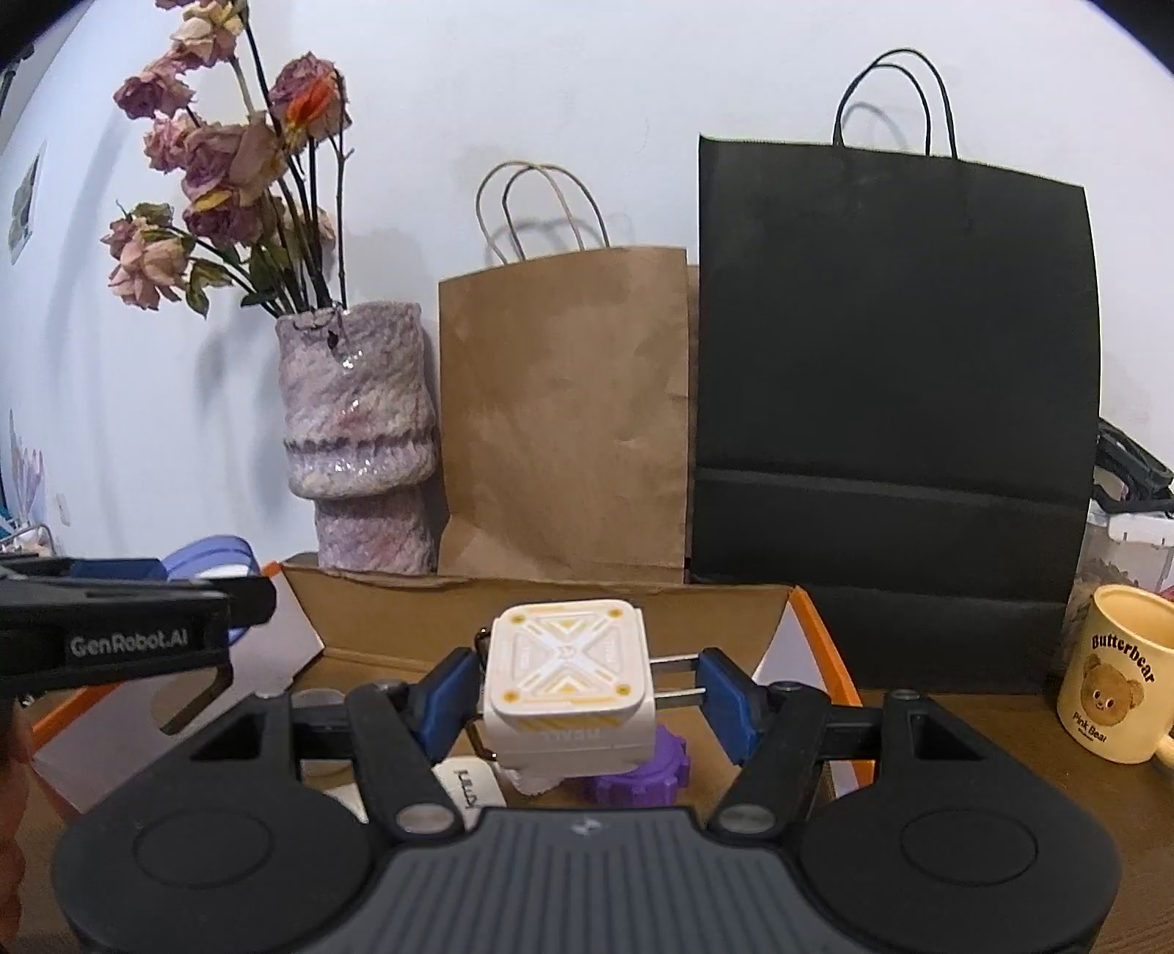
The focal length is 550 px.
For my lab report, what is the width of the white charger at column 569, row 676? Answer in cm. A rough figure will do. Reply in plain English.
In reality, the white charger at column 569, row 676 is 4 cm wide.
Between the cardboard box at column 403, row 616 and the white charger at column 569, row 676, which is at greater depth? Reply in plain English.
From the camera's viewpoint, the farther of the cardboard box at column 403, row 616 and the white charger at column 569, row 676 is the cardboard box.
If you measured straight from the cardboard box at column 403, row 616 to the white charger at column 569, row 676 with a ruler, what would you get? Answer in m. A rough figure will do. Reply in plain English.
The segment joining the cardboard box at column 403, row 616 and the white charger at column 569, row 676 has a length of 0.23 m.
